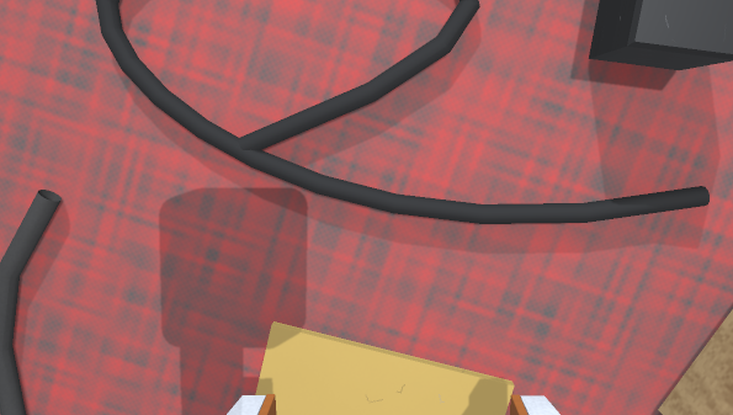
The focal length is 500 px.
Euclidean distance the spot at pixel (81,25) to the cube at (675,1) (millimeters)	146
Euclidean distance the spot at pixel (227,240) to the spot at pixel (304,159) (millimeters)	32
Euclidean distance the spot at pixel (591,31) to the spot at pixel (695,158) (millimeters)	45
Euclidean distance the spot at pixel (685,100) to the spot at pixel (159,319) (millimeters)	159
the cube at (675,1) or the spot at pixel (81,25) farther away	spot at pixel (81,25)
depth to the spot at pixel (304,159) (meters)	0.139
